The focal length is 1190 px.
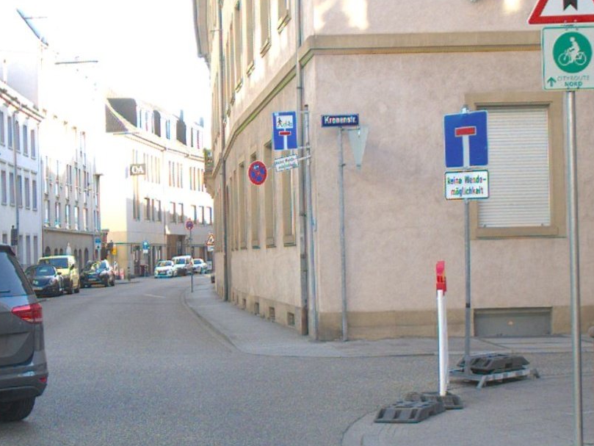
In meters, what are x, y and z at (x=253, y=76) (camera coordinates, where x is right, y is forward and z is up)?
(-1.10, 29.85, 3.49)

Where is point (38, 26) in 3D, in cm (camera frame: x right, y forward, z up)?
(-1577, 7156, 1149)

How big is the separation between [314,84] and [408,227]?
2852 mm

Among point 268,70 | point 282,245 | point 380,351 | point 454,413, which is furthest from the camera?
point 268,70

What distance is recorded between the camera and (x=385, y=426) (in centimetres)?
1076

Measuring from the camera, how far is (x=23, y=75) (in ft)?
232

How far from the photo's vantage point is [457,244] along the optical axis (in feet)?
68.7

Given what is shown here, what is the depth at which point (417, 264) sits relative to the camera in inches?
819

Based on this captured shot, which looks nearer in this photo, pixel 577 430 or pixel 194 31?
pixel 577 430

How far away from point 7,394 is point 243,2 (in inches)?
916

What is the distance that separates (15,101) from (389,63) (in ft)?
146

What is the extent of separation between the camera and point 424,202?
20.9 metres

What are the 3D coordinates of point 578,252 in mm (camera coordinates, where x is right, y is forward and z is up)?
(4783, 21066, -490)

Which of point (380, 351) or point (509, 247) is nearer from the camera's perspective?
point (380, 351)

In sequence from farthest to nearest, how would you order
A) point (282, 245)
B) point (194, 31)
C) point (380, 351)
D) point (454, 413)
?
point (194, 31)
point (282, 245)
point (380, 351)
point (454, 413)

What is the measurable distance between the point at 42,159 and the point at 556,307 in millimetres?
53249

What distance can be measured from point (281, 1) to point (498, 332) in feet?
26.6

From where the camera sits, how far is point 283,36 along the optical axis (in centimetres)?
2459

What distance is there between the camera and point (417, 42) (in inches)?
822

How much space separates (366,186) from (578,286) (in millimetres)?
3956

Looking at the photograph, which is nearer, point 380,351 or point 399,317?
point 380,351

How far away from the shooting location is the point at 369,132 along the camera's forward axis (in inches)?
807

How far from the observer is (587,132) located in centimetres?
2111
